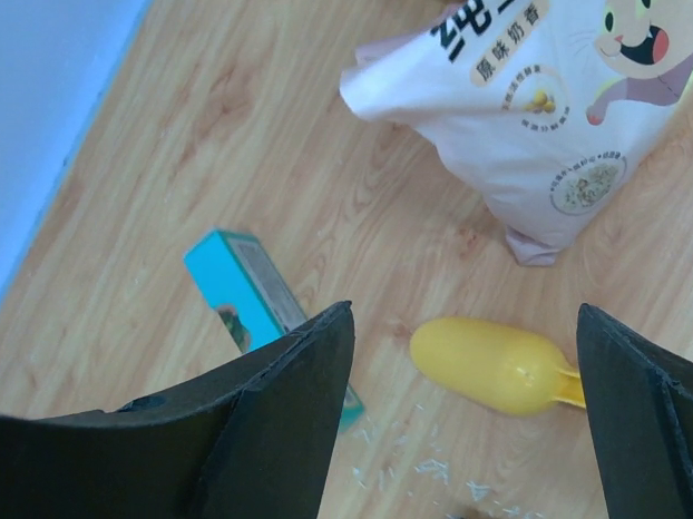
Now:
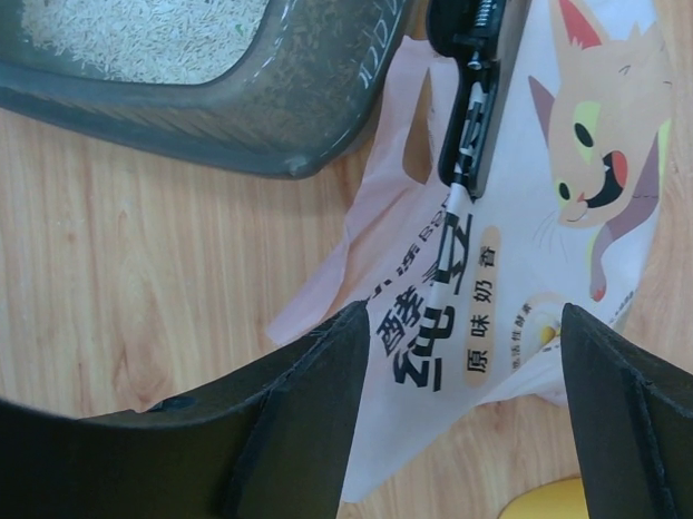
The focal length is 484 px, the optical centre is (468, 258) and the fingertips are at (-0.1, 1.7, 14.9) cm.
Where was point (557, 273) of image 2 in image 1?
[571, 72]
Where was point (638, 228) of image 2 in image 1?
[650, 106]
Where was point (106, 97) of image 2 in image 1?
out of view
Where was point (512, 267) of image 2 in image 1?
[543, 35]
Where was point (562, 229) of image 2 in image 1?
[592, 51]
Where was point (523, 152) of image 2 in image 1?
out of view
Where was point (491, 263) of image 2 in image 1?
[532, 22]
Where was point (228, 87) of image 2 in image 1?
out of view
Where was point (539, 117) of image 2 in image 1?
out of view
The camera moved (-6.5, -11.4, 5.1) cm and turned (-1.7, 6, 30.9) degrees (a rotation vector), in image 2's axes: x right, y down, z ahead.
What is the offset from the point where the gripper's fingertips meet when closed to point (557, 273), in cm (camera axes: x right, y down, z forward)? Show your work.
Same point in image 1: (571, 72)
Lens distortion: small
Corrected for the turn = (571, 72) rotated by (1.7, -6, -30.9) degrees = (408, 44)
Disparity in y = 44 − 273 = -229 px
Pixels from centre = 44 − 258 = -214 px
Depth = (focal length × move down − pixels from centre × move ahead) / disparity = (484 × (-11.4) − (-214) × 5.1) / (-229) = (-5517.6 − (-1091.4)) / (-229) = -4426.2 / (-229) = 19.3 cm
Right of the camera = (x − centre x) × depth / focal length = (557 − 468) × 19.3 / 484 = 3.5 cm
Down from the camera = (y − centre y) × depth / focal length = (273 − 258) × 19.3 / 484 = 0.6 cm
Offset = (right, down, depth) − fingertips = (3.5, 0.6, 19.3) − (-0.1, 1.7, 14.9) = (3.6, -1.1, 4.4) cm
If I closed now, would that point be between the fingertips? no
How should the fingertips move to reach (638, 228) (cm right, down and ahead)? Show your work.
Same point in image 1: (650, 106)
Lens distortion: small
Corrected for the turn = (650, 106) rotated by (1.7, -6, -30.9) degrees = (493, 36)
Disparity in y = 36 − 228 = -192 px
Pixels from centre = 36 − 258 = -222 px
Depth = (focal length × move down − pixels from centre × move ahead) / disparity = (484 × (-11.4) − (-222) × 5.1) / (-192) = (-5517.6 − (-1132.2)) / (-192) = -4385.4 / (-192) = 22.8 cm
Right of the camera = (x − centre x) × depth / focal length = (638 − 468) × 22.8 / 484 = 8.0 cm
Down from the camera = (y − centre y) × depth / focal length = (228 − 258) × 22.8 / 484 = -1.4 cm
Offset = (right, down, depth) − fingertips = (8.0, -1.4, 22.8) − (-0.1, 1.7, 14.9) = (8.1, -3.1, 7.9) cm
If I closed now, would that point be between the fingertips? no
